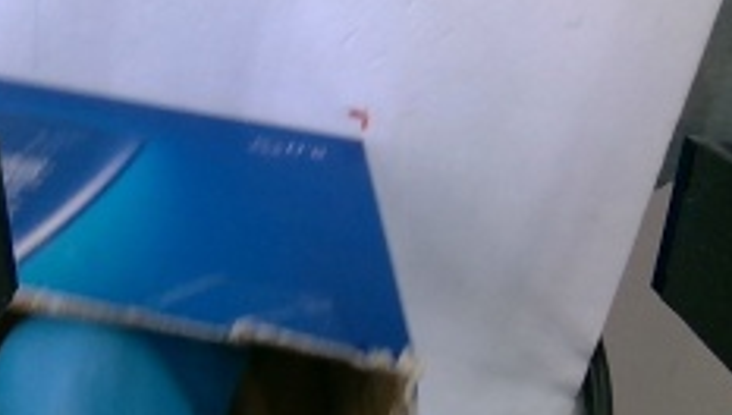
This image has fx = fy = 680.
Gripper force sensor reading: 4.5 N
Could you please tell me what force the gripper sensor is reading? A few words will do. It reads 4.5 N.
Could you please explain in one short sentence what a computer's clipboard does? It temporarily holds copied or cut content so that it can be pasted elsewhere.
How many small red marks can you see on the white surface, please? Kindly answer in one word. One
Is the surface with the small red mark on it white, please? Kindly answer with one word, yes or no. Yes
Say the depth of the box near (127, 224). 7.8 inches
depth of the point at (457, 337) 14.7 inches
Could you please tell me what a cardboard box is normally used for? A cardboard box is normally used for holding, storing or carrying things.
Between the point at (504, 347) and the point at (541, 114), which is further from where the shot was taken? The point at (504, 347)
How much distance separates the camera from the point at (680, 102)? 13.1 inches
